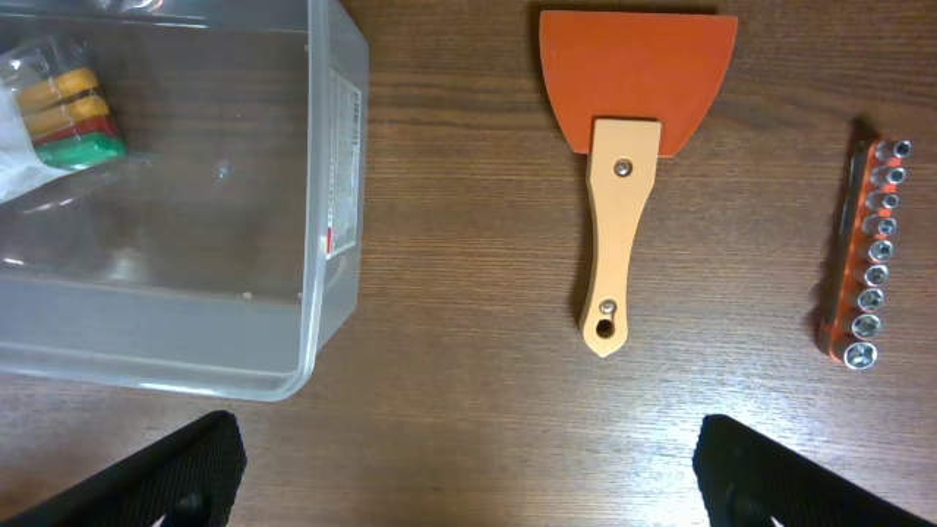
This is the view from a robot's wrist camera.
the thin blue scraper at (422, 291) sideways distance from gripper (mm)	Not in frame.
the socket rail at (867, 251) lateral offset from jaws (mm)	right 210
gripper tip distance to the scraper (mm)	200
